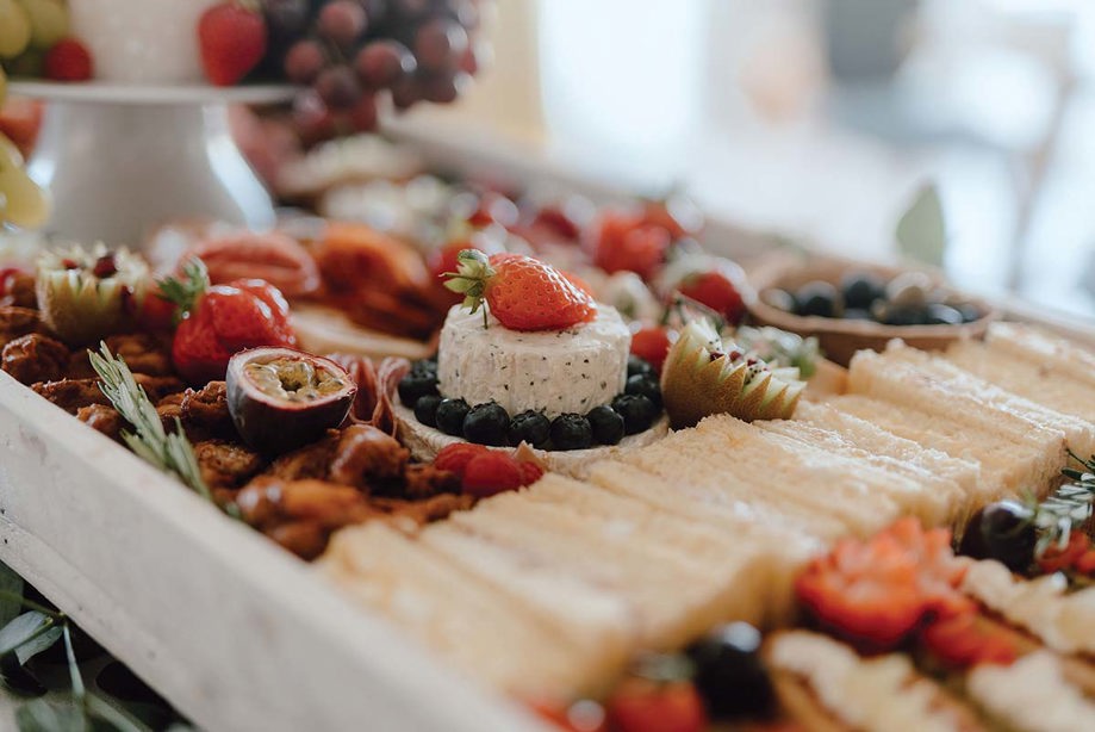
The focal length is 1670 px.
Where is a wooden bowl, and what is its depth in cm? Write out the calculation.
Pixel: (854, 330)
Edges: (759, 295), (983, 333)
Size in the image = √((983 - 759)² + (333 - 295)²) = 227 px
Real size ≈ 10.7 cm
Distance = focal length · real size / size in the image = 1670 · 10.7 / 227 = 78.7 cm
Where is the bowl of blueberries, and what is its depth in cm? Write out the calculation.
Pixel: (866, 305)
Edges: (757, 298), (993, 317)
Size in the image = √((993 - 757)² + (317 - 298)²) = 237 px
Real size ≈ 11.5 cm
Distance = focal length · real size / size in the image = 1670 · 11.5 / 237 = 81.0 cm
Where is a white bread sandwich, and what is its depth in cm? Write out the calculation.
Pixel: (467, 615)
Edges: (329, 549), (601, 682)
Size in the image = √((601 - 329)² + (682 - 549)²) = 303 px
Real size ≈ 10.0 cm
Distance = focal length · real size / size in the image = 1670 · 10.0 / 303 = 55.1 cm
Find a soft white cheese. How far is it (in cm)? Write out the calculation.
Pixel: (533, 363)
Edges: (437, 363), (626, 365)
Size in the image = √((626 - 437)² + (365 - 363)²) = 189 px
Real size ≈ 7.7 cm
Distance = focal length · real size / size in the image = 1670 · 7.7 / 189 = 68.0 cm
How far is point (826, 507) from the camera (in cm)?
61.5
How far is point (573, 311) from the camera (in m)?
0.69
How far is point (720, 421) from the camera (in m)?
0.68
